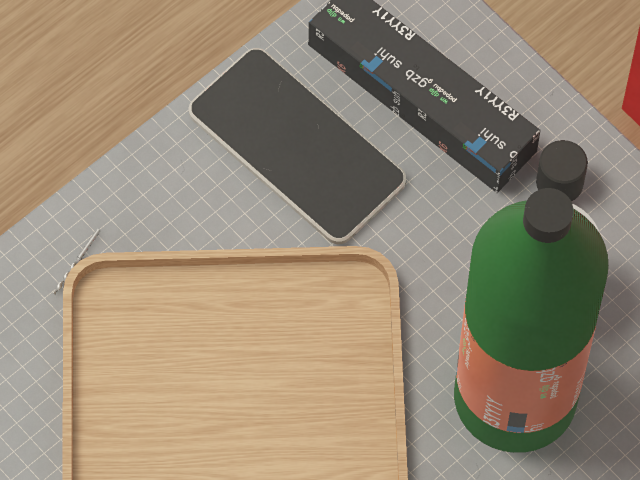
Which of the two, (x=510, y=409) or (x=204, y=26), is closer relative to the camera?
(x=510, y=409)

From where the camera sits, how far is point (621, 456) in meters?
2.103

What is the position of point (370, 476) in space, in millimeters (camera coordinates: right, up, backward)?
(35, -165, -2092)

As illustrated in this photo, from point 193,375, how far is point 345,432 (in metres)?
0.116

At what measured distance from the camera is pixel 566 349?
1941 mm

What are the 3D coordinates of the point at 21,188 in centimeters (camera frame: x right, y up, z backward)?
(-30.6, 5.3, -306.8)

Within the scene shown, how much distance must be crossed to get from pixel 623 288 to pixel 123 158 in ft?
1.238

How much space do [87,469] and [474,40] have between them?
44.1cm

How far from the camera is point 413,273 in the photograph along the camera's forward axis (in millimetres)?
2159

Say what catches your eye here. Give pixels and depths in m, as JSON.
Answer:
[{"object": "cylinder", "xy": [562, 168], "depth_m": 2.153}, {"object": "box", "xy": [425, 89], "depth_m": 2.179}]

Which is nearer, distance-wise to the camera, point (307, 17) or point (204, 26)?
point (307, 17)

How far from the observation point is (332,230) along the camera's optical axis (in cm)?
216.4

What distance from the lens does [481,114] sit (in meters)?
2.170

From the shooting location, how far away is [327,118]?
7.221ft

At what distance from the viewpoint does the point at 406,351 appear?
2.134 meters

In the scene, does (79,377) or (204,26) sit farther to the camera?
(204,26)

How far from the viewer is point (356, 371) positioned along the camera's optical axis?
2.124m

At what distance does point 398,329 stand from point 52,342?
0.247 metres
